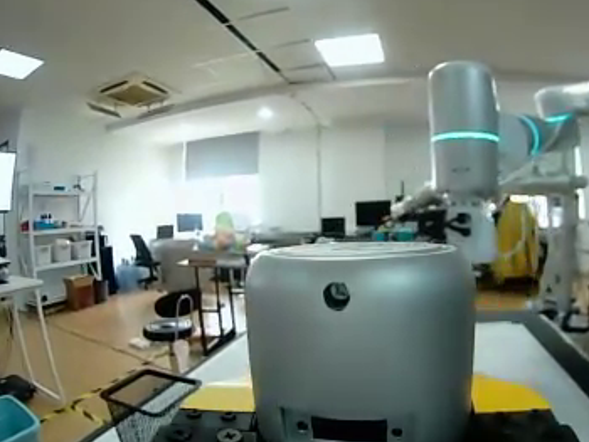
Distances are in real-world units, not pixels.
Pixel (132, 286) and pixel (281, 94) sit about 11.5 feet from each other.
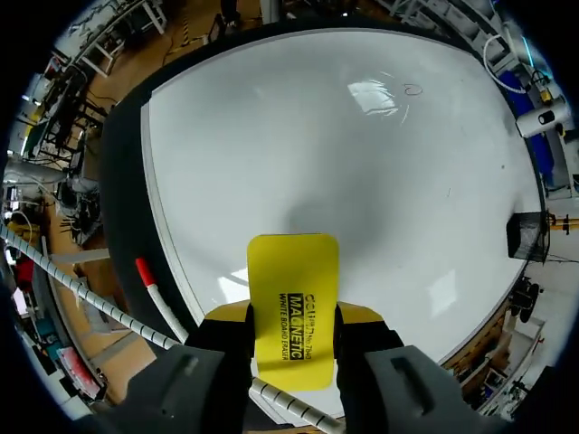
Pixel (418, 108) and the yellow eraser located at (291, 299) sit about 0.9 feet from each other.
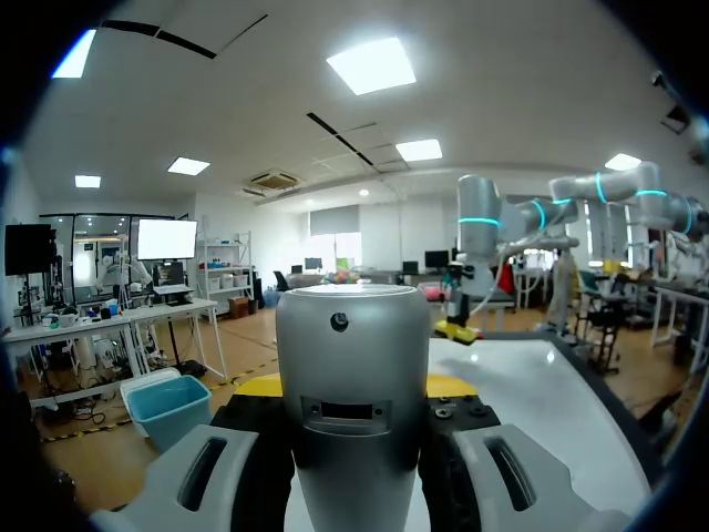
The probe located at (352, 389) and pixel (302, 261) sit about 20.1 feet from each other.
